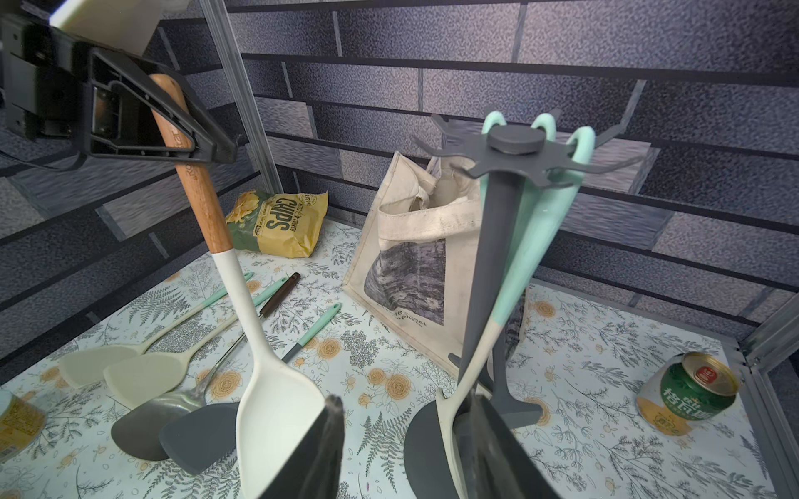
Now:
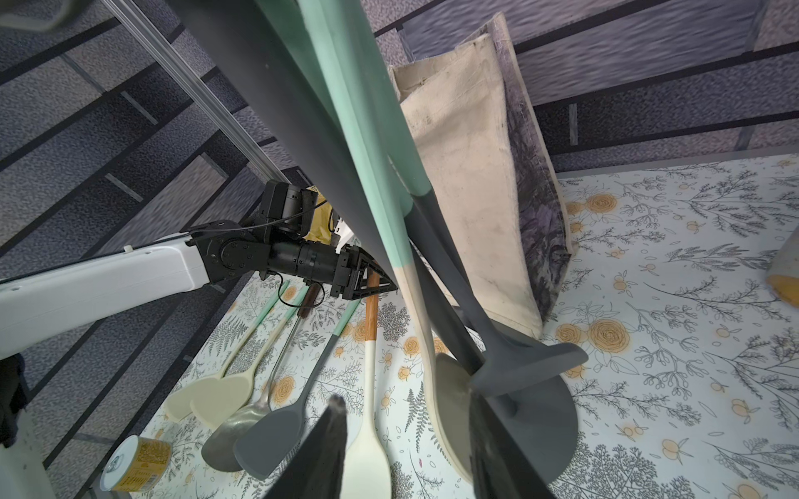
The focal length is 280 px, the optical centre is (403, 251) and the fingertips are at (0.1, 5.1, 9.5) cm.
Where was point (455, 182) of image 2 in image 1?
[464, 264]
